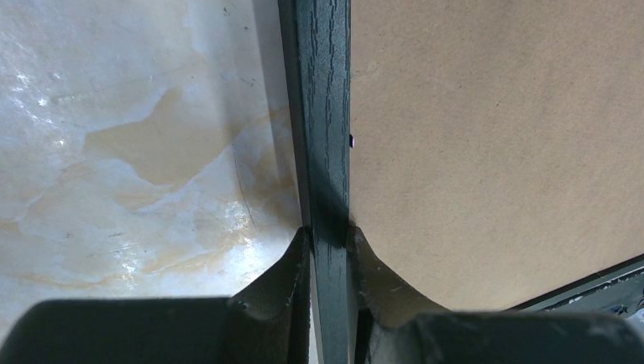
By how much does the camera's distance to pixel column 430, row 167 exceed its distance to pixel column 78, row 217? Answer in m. 0.028 meters
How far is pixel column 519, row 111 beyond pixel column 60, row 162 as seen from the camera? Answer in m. 0.039 meters
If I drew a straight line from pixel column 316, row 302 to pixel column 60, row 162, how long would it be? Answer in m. 0.111 meters
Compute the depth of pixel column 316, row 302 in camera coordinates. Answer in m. 0.163 meters
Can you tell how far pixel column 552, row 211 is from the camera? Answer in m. 0.199 meters
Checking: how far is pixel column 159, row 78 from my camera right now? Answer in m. 0.098 meters
